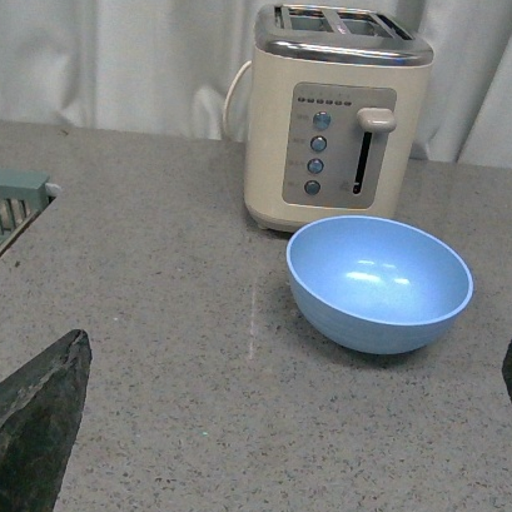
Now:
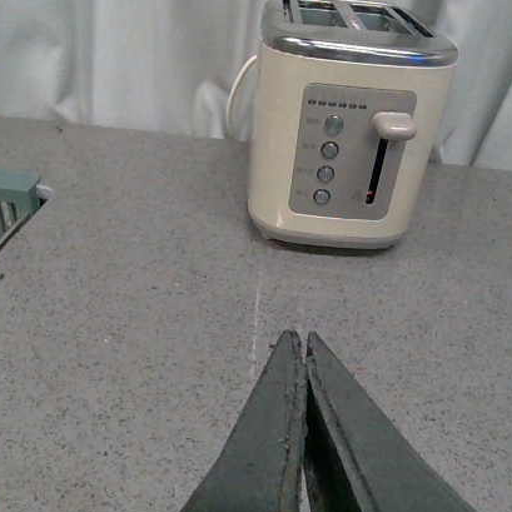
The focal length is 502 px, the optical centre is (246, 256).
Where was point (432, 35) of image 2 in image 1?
[411, 38]
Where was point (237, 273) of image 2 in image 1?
[235, 260]
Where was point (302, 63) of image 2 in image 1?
[292, 64]
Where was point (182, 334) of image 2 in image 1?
[185, 313]
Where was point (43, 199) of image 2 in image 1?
[51, 197]
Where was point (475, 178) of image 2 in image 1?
[459, 173]
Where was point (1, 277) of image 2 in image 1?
[17, 264]
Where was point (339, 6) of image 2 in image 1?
[327, 14]
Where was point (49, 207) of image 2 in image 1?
[58, 203]
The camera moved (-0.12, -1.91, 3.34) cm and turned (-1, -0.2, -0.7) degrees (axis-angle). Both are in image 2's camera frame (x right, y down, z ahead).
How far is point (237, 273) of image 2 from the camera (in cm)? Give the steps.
In image 1: (235, 260)
Lens distortion: small
Without the rotation = (235, 260) rotated by (1, 0.2, 0.7) degrees = (237, 251)
Shift in y = 251 − 273 = -22 px
Pixels from centre = 251 − 256 = -5 px
Depth = (focal length × move down − pixels from centre × move ahead) / shift = (502 × (-1.91) − (-5) × 3.34) / (-22) = (-958.82 − (-16.7)) / (-22) = -942.12 / (-22) = 42.8 cm
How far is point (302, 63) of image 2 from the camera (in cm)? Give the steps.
In image 1: (292, 64)
Lens distortion: small
Without the rotation = (292, 64) rotated by (1, 0.2, 0.7) degrees = (297, 54)
Shift in y = 54 − 63 = -9 px, too small to triangulate
Depth by eye ≈ 36.0 cm
